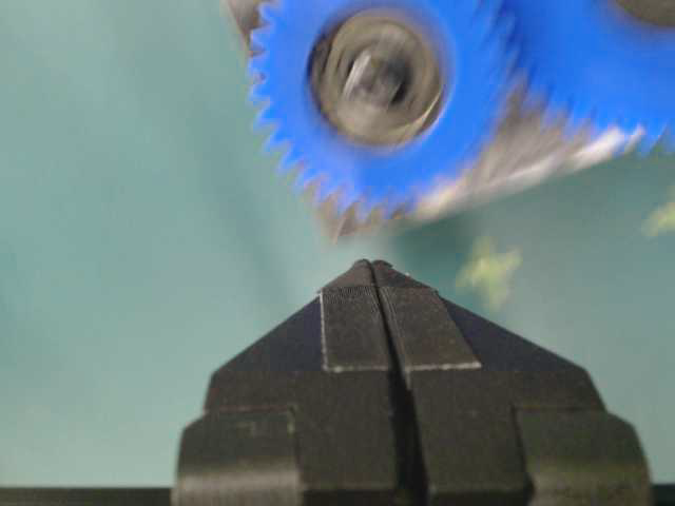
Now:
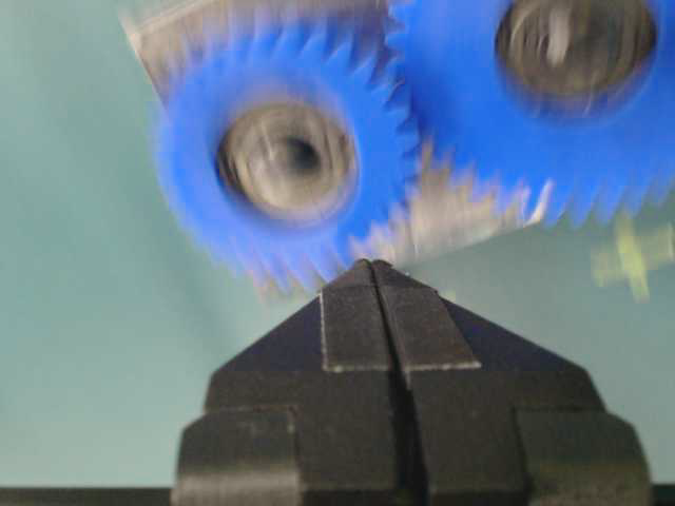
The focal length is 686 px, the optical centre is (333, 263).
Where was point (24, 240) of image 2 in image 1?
[106, 226]
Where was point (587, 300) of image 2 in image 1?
[637, 280]
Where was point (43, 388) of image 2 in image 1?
[117, 367]
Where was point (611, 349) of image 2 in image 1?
[659, 327]
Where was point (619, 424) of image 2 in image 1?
on the gripper
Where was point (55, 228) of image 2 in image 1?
[135, 214]
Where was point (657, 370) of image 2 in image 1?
out of view
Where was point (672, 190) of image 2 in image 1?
out of view
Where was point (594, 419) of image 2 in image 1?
on the gripper
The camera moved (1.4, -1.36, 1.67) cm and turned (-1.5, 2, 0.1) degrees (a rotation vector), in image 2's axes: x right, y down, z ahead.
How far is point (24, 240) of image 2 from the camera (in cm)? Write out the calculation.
Match in image 1: (106, 226)
Lens distortion: small
With the camera's turn undone = (106, 226) rotated by (1.5, -2, -0.1) degrees = (79, 208)
Parallax in x = 79 - 24 = 55 px
Pixels from centre = 79 - 333 = -254 px
Depth = (focal length × move right - pixels from centre × move ahead) / parallax = (686 × 1.4 - (-254) × 1.67) / 55 = (960.4 - (-424.18)) / 55 = 1384.58 / 55 = 25.2 cm
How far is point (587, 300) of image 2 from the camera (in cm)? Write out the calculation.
Match in image 1: (637, 280)
Lens distortion: small
With the camera's turn undone = (637, 280) rotated by (1.5, -2, -0.1) degrees = (609, 261)
Parallax in y = 261 - 300 = -39 px
Pixels from centre = 261 - 263 = -2 px
Depth = (focal length × move down - pixels from centre × move ahead) / parallax = (686 × (-1.36) - (-2) × 1.67) / (-39) = (-932.96 - (-3.34)) / (-39) = -929.62 / (-39) = 23.8 cm
